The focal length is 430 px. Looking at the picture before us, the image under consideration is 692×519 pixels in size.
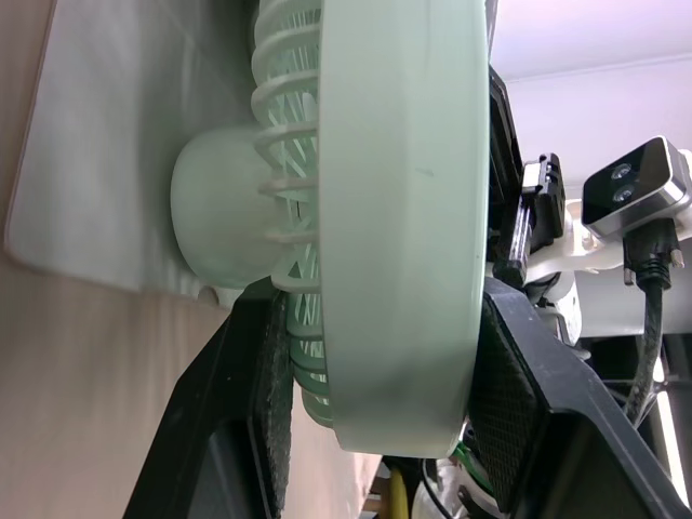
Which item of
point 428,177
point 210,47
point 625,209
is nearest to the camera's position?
point 428,177

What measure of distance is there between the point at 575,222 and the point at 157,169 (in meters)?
0.204

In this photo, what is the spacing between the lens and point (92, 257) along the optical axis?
9.5 cm

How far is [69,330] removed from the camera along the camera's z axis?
0.089m

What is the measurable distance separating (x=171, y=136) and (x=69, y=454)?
8.5 centimetres

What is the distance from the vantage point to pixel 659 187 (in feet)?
0.624

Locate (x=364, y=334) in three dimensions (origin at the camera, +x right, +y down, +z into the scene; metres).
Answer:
(0.003, 0.011, 0.064)

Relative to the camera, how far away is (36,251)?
0.082 metres

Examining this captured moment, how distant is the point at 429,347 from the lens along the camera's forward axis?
6.4 cm

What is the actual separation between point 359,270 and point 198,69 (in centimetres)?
11.0

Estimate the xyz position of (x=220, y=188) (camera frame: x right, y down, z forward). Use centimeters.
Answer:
(-3.4, -1.9, 11.6)

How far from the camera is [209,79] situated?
0.144 m

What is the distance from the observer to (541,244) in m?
0.235

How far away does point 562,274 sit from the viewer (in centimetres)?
25.2

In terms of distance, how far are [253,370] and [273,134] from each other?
3.7 centimetres

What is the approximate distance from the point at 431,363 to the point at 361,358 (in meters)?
0.011

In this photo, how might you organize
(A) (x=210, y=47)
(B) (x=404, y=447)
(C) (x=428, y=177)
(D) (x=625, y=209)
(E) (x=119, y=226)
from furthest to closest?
(D) (x=625, y=209)
(A) (x=210, y=47)
(E) (x=119, y=226)
(B) (x=404, y=447)
(C) (x=428, y=177)

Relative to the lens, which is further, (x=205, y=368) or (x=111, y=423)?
(x=111, y=423)

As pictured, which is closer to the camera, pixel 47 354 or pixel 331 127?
pixel 331 127

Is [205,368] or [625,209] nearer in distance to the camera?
[205,368]

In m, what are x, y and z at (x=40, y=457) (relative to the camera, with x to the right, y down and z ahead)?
(-0.059, 0.039, 0.082)

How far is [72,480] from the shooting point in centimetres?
8.9

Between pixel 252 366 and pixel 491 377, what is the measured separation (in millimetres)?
37
